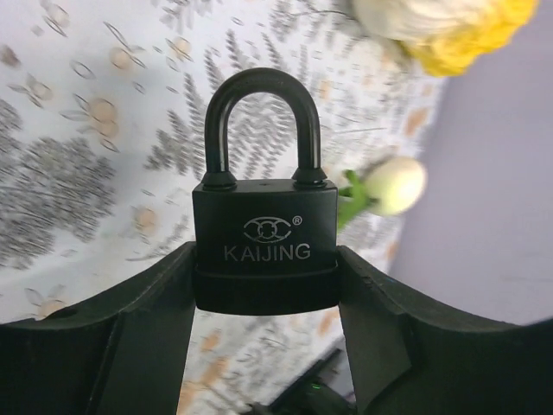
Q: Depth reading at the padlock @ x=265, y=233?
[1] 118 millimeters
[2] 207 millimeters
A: [1] 118 millimeters
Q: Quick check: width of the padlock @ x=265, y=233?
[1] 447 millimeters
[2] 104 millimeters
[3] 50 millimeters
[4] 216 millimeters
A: [3] 50 millimeters
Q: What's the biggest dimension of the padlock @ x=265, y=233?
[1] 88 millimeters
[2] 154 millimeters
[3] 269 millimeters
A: [1] 88 millimeters
